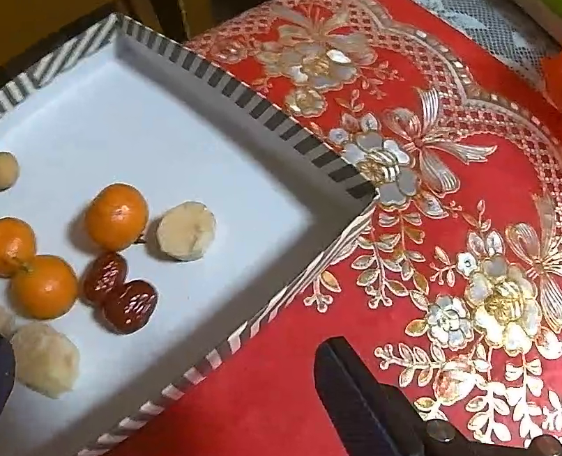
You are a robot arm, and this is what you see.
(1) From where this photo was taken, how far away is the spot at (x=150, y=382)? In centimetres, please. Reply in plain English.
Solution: Depth: 18.6 cm.
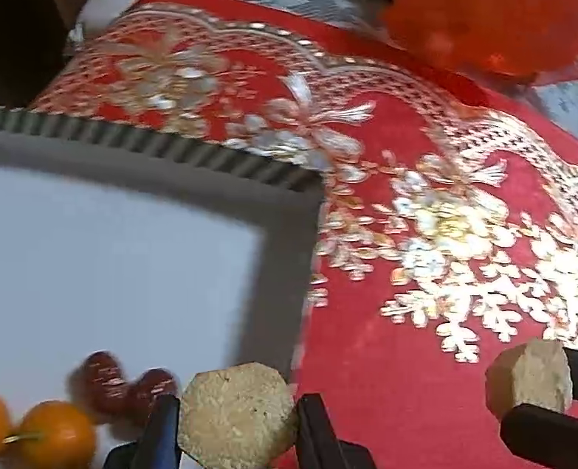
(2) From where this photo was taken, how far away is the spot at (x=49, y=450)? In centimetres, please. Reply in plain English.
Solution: Depth: 13.6 cm.
